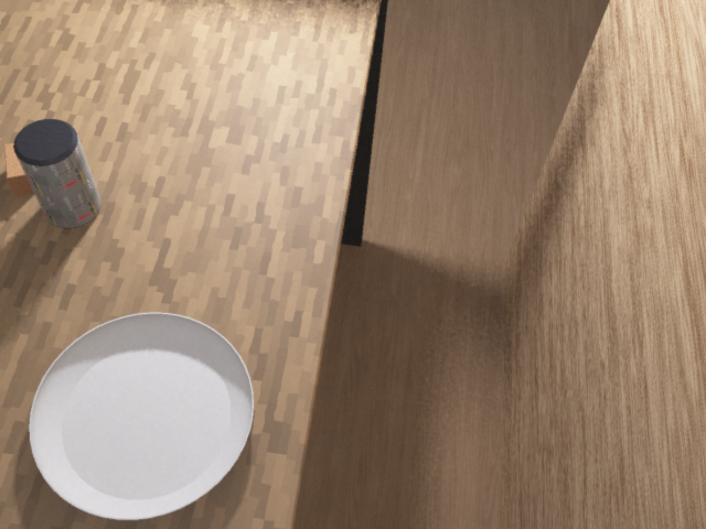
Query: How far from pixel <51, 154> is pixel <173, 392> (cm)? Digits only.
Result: 28
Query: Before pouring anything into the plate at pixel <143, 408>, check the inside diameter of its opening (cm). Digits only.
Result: 21
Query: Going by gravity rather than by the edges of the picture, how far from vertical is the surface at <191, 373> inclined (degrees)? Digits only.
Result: 90
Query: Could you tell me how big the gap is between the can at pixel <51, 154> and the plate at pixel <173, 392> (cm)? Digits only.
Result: 15
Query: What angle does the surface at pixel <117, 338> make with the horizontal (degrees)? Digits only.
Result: 32
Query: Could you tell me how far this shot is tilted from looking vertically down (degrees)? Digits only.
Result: 33
